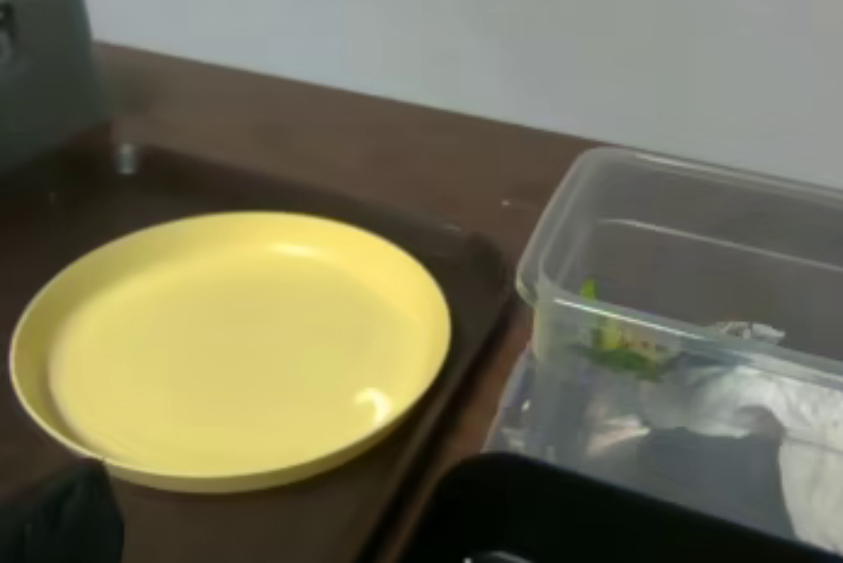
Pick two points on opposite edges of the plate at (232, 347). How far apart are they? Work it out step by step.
Actual size ≈ 18.1 cm
Edges: (13, 352), (444, 352)
Apparent size = 444 − 13 = 431 px
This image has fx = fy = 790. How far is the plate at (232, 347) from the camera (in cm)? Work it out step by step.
Distance = focal length × actual size / apparent size = 790 × 18.1 / 431 = 33.2 cm
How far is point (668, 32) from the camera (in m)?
0.565
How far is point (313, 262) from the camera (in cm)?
41.9
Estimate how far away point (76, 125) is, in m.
0.540
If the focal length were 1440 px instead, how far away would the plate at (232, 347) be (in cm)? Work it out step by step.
Distance = focal length × actual size / apparent size = 1440 × 18.1 / 431 = 60.5 cm
